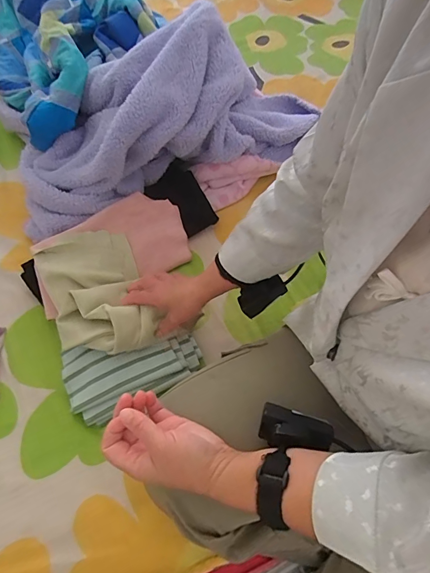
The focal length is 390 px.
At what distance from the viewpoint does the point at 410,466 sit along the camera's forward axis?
0.320 m

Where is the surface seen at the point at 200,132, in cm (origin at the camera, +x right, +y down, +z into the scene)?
(-2.6, -27.6, 66.3)

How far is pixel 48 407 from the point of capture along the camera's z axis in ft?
1.889

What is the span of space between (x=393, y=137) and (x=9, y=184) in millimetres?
745

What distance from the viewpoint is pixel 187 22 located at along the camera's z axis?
0.648 meters

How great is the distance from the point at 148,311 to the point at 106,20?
25.17 inches

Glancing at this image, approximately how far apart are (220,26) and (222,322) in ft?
1.768

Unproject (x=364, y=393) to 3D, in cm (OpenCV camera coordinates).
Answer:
(12.3, 8.7, 33.9)

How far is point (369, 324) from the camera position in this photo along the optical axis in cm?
32.0

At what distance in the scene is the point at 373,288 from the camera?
0.306 m

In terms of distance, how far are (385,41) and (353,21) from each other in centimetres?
113.0

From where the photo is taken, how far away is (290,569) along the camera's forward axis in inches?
20.94

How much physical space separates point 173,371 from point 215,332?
9.8 cm

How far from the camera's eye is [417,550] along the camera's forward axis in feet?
0.920

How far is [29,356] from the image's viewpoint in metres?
0.608

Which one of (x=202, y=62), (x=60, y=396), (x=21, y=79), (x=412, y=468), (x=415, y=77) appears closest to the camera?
(x=415, y=77)

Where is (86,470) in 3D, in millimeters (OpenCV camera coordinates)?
(-178, 249, 545)

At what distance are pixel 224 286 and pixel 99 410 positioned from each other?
0.254m

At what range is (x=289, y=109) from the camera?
80.4 cm

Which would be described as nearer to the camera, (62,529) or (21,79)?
(62,529)

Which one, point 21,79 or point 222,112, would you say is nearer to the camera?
point 222,112

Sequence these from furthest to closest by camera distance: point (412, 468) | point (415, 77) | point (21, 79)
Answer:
point (21, 79) → point (412, 468) → point (415, 77)

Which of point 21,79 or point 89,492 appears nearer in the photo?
point 89,492
